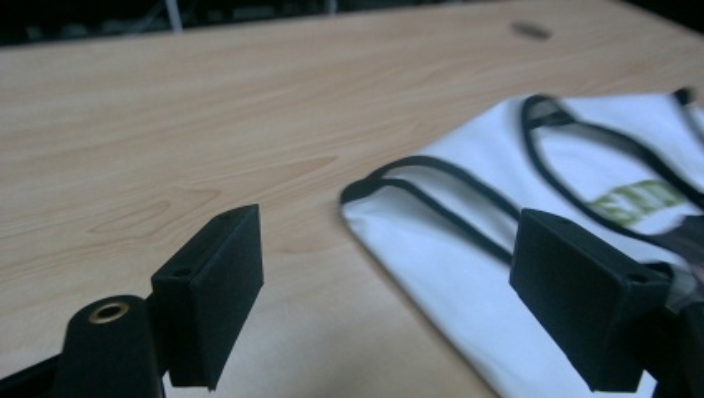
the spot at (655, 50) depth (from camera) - 41.9cm
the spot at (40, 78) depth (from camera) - 24.2cm
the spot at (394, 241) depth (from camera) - 17.8cm
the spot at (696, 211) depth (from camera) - 22.7cm
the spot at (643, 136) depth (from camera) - 26.2cm
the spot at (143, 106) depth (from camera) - 23.5cm
